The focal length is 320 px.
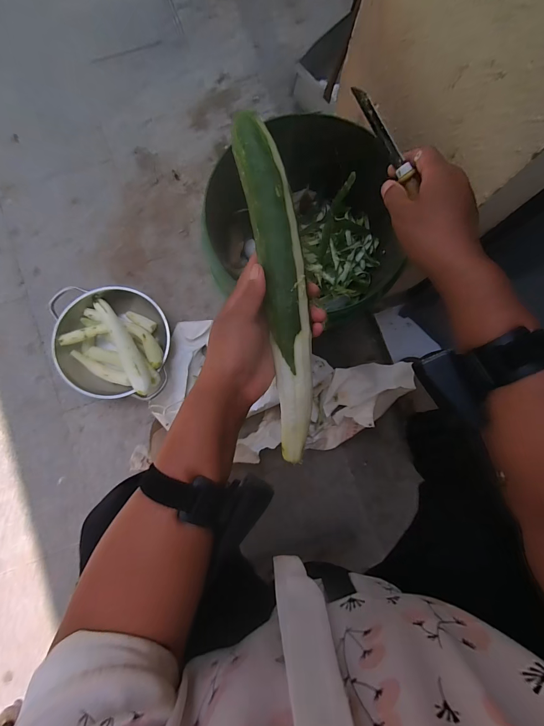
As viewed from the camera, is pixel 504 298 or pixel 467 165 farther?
pixel 467 165

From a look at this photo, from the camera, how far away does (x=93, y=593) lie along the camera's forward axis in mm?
246

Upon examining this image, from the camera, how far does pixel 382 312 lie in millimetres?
736

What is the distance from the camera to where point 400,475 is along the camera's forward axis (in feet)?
2.368

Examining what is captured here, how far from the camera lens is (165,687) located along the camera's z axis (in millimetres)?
219

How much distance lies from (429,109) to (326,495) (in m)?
0.709

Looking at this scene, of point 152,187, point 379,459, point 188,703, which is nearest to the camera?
point 188,703

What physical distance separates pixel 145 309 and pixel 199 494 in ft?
2.017

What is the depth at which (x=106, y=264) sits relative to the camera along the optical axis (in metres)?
0.779

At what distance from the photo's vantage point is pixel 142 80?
837mm

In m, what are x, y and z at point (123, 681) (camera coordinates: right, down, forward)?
(-0.094, 0.202, 0.204)

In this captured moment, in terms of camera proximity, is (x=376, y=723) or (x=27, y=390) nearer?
(x=376, y=723)

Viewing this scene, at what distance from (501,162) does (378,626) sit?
1.512 feet

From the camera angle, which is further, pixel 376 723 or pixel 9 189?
pixel 9 189

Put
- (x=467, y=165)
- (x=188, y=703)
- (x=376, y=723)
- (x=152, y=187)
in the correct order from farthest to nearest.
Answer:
(x=152, y=187) > (x=467, y=165) > (x=188, y=703) > (x=376, y=723)

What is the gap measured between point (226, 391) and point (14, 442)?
713 millimetres

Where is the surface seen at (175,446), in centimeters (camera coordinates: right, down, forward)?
(-8.1, 7.0, 27.1)

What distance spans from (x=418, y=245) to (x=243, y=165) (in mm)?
173

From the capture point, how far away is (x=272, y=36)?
831 mm

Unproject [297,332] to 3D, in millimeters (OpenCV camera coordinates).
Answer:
(23, -27, 292)

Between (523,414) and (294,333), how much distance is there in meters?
0.193

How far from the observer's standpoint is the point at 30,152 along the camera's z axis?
2.621ft

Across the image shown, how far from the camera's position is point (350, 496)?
72.8 cm
